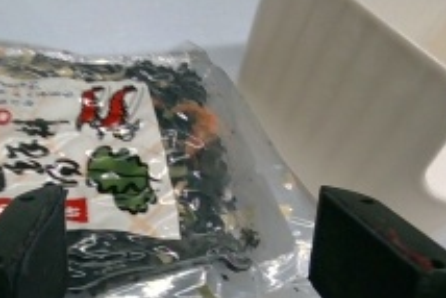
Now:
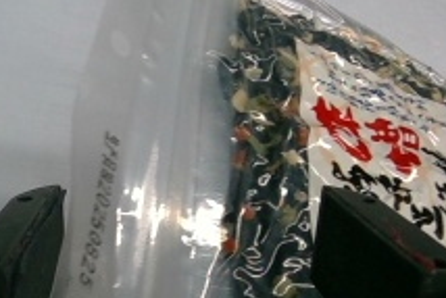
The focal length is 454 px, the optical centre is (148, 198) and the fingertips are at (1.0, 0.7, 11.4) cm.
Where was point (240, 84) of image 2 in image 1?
out of view
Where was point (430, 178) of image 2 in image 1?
[3, 143]
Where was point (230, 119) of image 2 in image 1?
out of view
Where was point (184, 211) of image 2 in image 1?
out of view
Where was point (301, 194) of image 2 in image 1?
out of view
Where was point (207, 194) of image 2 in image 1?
out of view
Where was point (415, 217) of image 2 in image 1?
out of view
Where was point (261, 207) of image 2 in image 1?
out of view
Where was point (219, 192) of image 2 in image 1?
out of view
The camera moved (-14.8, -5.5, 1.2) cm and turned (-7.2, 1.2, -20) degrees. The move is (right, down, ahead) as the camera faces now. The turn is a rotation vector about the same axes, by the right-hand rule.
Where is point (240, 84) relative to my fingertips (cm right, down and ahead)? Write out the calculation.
Match in image 1: out of view, so can't triangulate
Depth ≈ 15.4 cm
Right of the camera = (x - centre x) × depth / focal length = (240 - 148) × 15.4 / 454 = 3.1 cm
Down from the camera = (y - centre y) × depth / focal length = (84 - 198) × 15.4 / 454 = -3.9 cm
Offset = (right, down, depth) - fingertips = (3.1, -3.9, 15.4) - (1.0, 0.7, 11.4) = (2.1, -4.6, 4.0) cm
Between the fingers? no
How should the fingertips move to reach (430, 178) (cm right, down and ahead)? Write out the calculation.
Match in image 1: (3, 143)
Lens distortion: small
Without the rotation = (3, 143) rotated by (7.2, -1.2, 20) degrees = (27, 34)
Disparity in x = 27 - 430 = -403 px
Pixels from centre = 27 - 148 = -121 px
Depth = (focal length × move right - pixels from centre × move ahead) / disparity = (454 × (-14.8) - (-121) × 1.2) / (-403) = (-6719.2 - (-145.2)) / (-403) = -6574 / (-403) = 16.3 cm
Right of the camera = (x - centre x) × depth / focal length = (430 - 148) × 16.3 / 454 = 10.1 cm
Down from the camera = (y - centre y) × depth / focal length = (178 - 198) × 16.3 / 454 = -0.7 cm
Offset = (right, down, depth) - fingertips = (10.1, -0.7, 16.3) - (1.0, 0.7, 11.4) = (9.1, -1.4, 4.9) cm
Between the fingers? no
